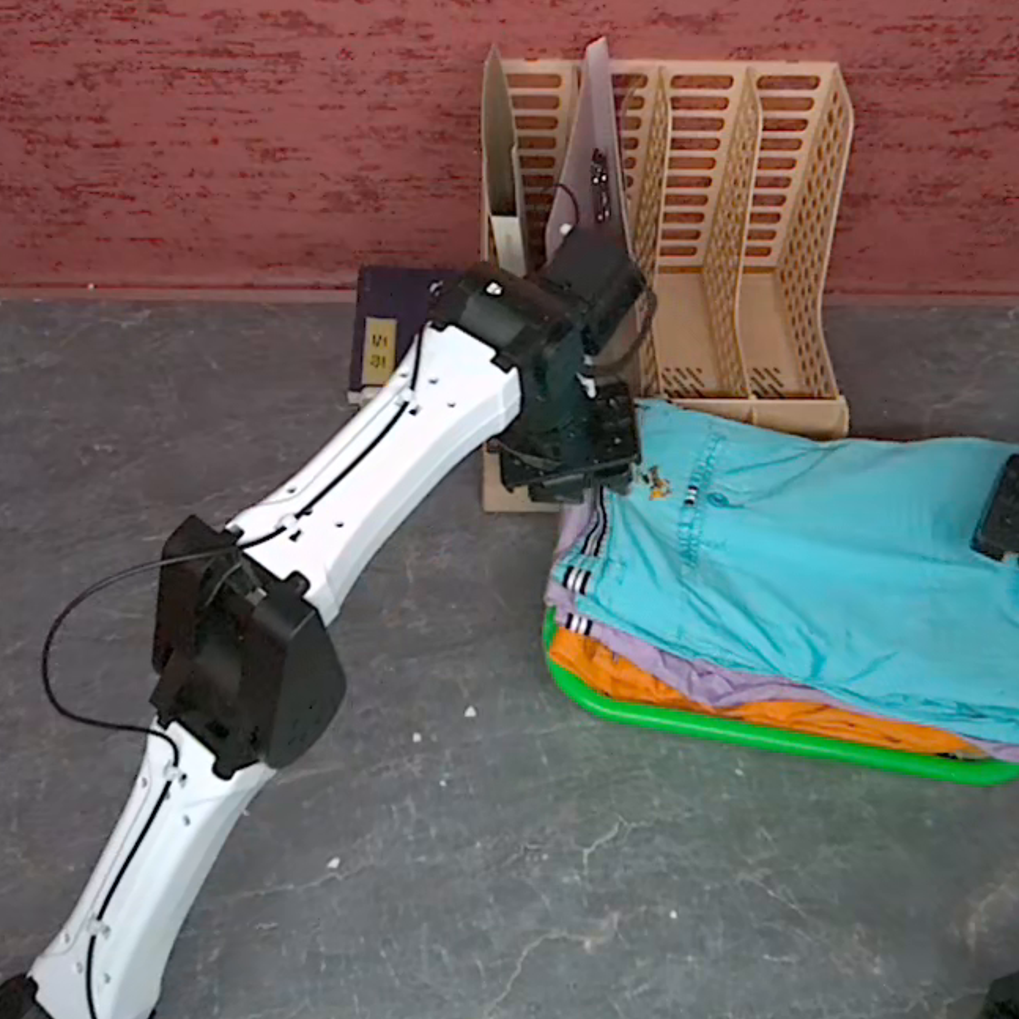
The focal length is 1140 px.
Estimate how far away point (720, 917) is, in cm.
83.9
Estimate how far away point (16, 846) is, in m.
0.869
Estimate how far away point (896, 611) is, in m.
0.837
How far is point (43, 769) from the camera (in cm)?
90.5
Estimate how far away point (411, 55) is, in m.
1.042
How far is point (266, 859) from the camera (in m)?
0.864
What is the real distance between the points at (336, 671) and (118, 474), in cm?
54.2
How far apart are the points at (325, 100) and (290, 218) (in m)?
0.154
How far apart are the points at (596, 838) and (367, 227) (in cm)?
64.7
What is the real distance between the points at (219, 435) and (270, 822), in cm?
39.0
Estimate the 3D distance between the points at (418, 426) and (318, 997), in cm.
45.3
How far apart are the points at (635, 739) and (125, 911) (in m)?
0.434
